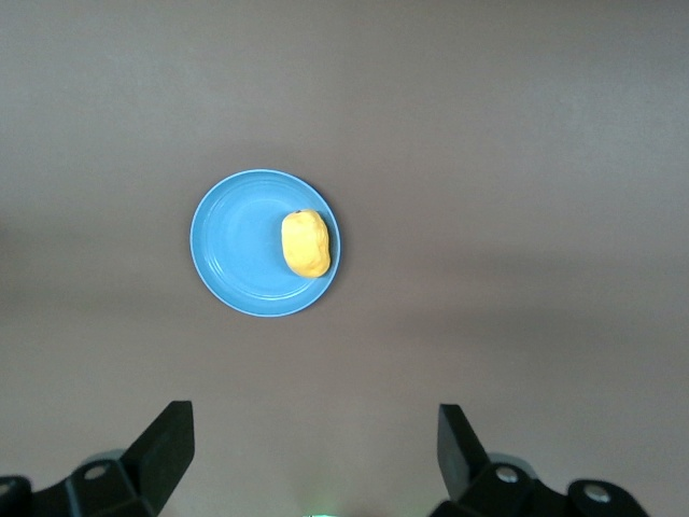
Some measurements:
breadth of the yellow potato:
2.3 inches
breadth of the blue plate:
7.8 inches
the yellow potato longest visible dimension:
3.4 inches
